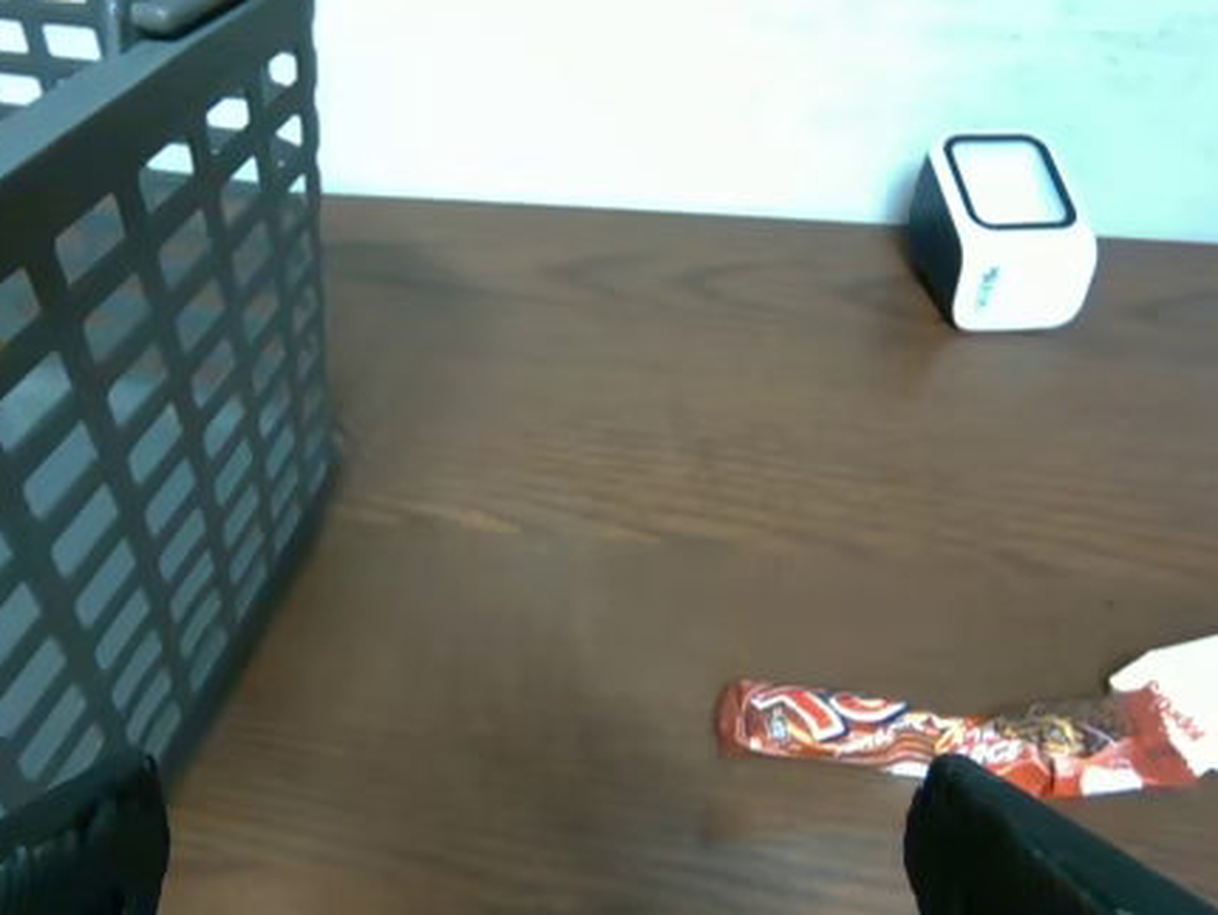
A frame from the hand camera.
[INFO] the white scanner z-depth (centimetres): 55.6
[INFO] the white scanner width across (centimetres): 12.0
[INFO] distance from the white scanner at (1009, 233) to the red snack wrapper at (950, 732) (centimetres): 33.6
